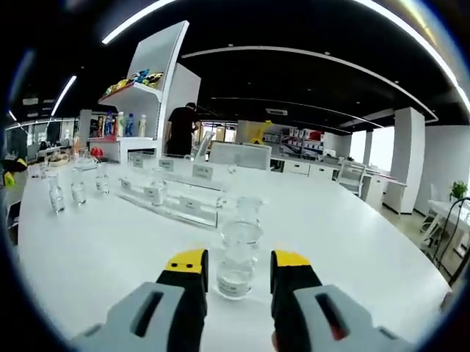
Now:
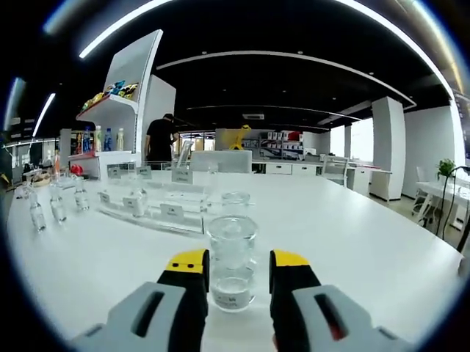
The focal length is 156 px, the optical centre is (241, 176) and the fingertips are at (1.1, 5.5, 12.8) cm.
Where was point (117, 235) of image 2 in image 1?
[135, 221]
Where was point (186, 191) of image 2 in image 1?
[204, 186]
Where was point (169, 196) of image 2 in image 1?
[187, 188]
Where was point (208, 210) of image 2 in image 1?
[223, 206]
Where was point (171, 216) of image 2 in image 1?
[188, 209]
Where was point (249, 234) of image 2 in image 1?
[254, 239]
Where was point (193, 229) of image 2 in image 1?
[207, 223]
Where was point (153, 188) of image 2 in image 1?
[174, 179]
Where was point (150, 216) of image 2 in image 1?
[168, 206]
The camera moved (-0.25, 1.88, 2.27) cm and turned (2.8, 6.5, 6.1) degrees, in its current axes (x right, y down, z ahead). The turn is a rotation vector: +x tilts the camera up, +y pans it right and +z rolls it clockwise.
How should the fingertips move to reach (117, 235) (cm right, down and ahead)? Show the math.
In image 1: (135, 221)
Lens distortion: too large to triangulate
Depth by eye ~ 20.3 cm
Right of the camera ~ -23.0 cm
Down from the camera ~ 11.0 cm
From the fingertips = (right, down, depth) - fingertips = (-23.0, 11.0, 20.3) - (1.1, 5.5, 12.8) = (-24.1, 5.5, 7.5) cm
Between the fingers? no
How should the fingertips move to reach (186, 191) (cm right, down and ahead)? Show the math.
In image 1: (204, 186)
Lens distortion: small
Without the rotation = (204, 186) rotated by (-2.8, -6.5, -6.1) degrees = (186, 199)
Shift in y = 199 - 191 = 8 px, too small to triangulate
Depth by eye ~ 28.8 cm
Right of the camera ~ -10.7 cm
Down from the camera ~ 3.0 cm
From the fingertips = (right, down, depth) - fingertips = (-10.7, 3.0, 28.8) - (1.1, 5.5, 12.8) = (-11.8, -2.5, 16.0) cm
Between the fingers? no
